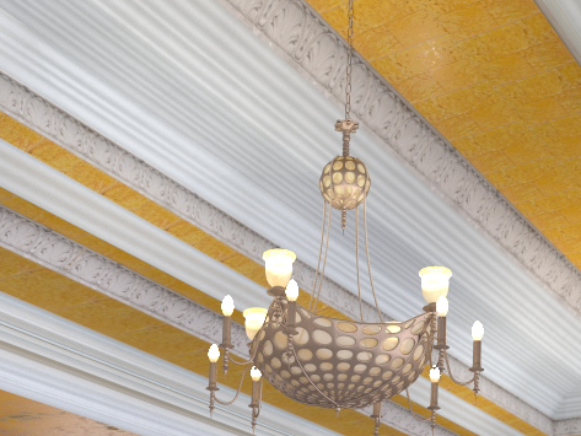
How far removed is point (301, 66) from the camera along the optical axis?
5414mm

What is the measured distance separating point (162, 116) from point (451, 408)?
3633 mm

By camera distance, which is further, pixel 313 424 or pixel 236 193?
pixel 313 424

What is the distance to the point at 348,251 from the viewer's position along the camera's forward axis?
6.42 metres

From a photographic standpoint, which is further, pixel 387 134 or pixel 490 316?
pixel 490 316

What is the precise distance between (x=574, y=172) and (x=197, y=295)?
243 cm

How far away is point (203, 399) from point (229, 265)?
3.90ft

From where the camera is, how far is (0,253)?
512cm

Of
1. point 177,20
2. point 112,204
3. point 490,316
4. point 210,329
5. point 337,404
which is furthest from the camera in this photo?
point 490,316

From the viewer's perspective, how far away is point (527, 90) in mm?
5847

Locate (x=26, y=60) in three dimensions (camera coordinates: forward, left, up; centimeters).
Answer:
(473, 109, 62)

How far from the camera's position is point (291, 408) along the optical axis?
729cm

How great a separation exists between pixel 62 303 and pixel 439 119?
2283 mm

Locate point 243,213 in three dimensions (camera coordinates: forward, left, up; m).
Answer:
(5.81, 0.25, 0.02)

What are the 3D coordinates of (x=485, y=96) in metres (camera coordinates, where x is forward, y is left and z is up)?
(5.92, -1.03, 0.61)

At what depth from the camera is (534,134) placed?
6224 millimetres

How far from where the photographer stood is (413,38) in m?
5.51

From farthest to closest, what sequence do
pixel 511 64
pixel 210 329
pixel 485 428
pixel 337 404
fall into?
pixel 485 428, pixel 210 329, pixel 511 64, pixel 337 404

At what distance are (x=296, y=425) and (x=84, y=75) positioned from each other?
11.3ft

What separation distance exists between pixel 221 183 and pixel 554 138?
1952mm

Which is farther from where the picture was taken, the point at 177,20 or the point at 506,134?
the point at 506,134

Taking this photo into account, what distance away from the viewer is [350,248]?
641cm

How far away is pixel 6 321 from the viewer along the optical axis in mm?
5513
